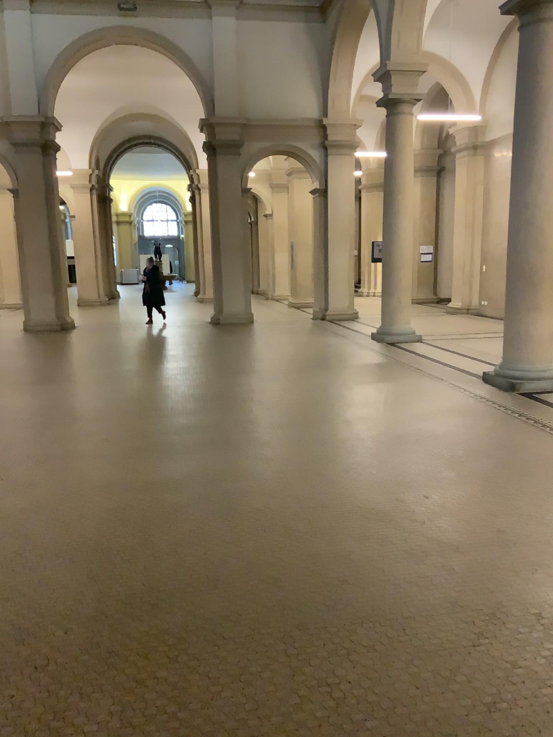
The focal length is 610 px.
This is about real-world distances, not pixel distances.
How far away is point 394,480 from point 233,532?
4.24ft

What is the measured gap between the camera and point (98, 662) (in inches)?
94.4

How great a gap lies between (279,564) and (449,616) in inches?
34.4

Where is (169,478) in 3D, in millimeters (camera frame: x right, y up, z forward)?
(-748, -835, 4355)

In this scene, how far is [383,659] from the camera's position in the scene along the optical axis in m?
2.38

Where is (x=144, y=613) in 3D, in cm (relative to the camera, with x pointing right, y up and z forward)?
(-58, -112, 272)

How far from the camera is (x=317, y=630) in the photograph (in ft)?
8.44

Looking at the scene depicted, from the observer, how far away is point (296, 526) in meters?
3.55

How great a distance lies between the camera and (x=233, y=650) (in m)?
2.45

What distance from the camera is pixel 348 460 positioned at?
15.1 ft

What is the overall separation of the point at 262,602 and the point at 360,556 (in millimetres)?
650

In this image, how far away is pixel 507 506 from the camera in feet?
12.4

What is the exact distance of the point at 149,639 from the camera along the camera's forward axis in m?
2.54

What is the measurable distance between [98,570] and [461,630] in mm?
1763

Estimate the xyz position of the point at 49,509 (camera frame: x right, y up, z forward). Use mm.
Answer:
(-1425, -940, 3861)

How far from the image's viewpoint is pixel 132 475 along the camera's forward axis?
441cm
